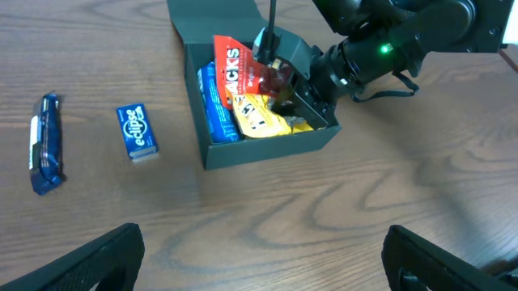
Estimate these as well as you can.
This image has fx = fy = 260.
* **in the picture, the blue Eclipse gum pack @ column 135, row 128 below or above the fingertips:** above
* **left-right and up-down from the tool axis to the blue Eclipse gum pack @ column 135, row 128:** left by 18 cm, then down by 7 cm
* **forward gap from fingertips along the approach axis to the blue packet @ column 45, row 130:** 24 cm
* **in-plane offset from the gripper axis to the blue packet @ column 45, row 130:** left by 28 cm, then down by 6 cm
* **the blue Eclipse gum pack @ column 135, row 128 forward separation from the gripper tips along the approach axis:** 27 cm
